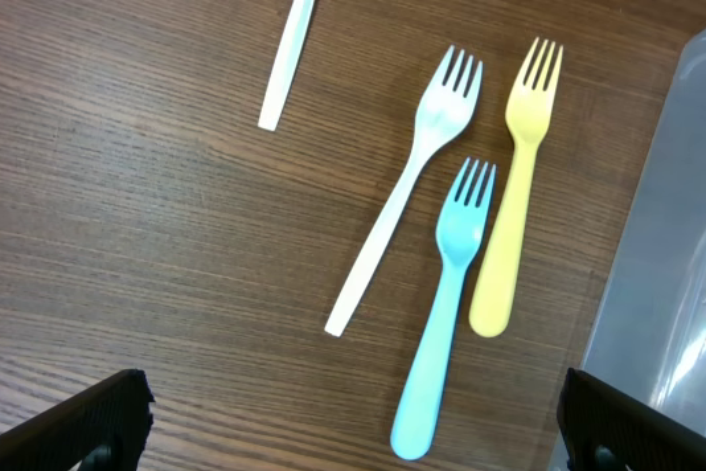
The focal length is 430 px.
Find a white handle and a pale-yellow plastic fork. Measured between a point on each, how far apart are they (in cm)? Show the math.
White handle: at (377, 240), depth ≈ 22.6 cm
Pale-yellow plastic fork: at (533, 91), depth ≈ 23.3 cm
Difference in the image plane ≈ 11.8 cm
Depth difference = 23.3 − 22.6 = 0.7 cm
Distance = √(difference in the image plane² + depth difference²) = √(11.8² + 0.7²) = 11.8 cm
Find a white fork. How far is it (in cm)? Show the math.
Location: (448, 101)
Opposite edges: (333, 333), (471, 56)
Size in the image = √((471 − 333)² + (333 − 56)²) = 309 px
Real size ≈ 16.6 cm
Depth = focal length × real size ÷ size in the image = 430 × 16.6 ÷ 309 = 23.1 cm
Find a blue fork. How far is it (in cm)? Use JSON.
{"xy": [463, 218], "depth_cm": 22.8}
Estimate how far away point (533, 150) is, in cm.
23.1
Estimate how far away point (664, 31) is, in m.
0.250
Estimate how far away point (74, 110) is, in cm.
21.0
